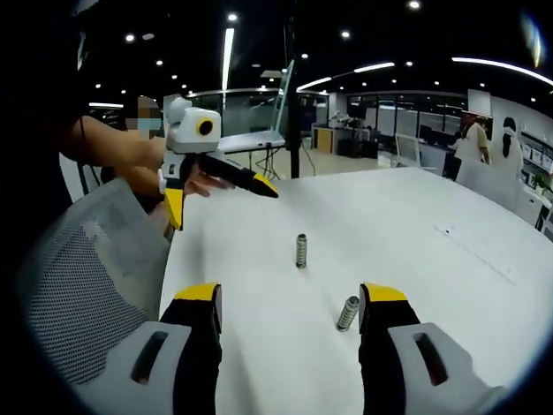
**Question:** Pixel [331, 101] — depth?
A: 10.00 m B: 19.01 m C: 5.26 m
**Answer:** C: 5.26 m

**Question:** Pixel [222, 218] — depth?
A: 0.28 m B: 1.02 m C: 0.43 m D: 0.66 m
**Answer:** C: 0.43 m

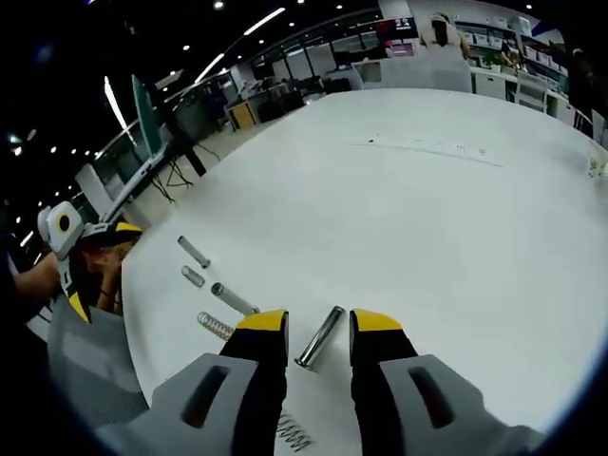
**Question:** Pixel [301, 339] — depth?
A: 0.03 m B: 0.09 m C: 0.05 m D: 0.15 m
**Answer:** D: 0.15 m

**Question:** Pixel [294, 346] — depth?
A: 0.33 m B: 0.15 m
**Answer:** B: 0.15 m

